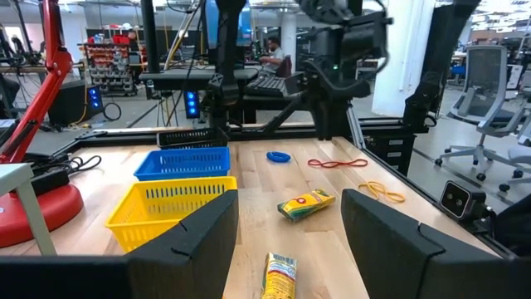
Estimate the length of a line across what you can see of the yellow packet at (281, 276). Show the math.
True span ~ 3.2 cm
Opposite edges: (264, 275), (295, 277)
Span in pixels = sqrt((295 - 264)**2 + (277 - 275)**2) = 31 px
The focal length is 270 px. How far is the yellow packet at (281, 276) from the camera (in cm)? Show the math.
Distance = focal length * true span / span in pixels = 270 * 3.2 / 31 = 27.9 cm
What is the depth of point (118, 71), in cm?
469.3
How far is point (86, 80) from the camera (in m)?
4.597
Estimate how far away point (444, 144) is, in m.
3.146
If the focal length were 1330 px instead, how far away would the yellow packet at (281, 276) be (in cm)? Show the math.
Distance = focal length * true span / span in pixels = 1330 * 3.2 / 31 = 137.3 cm
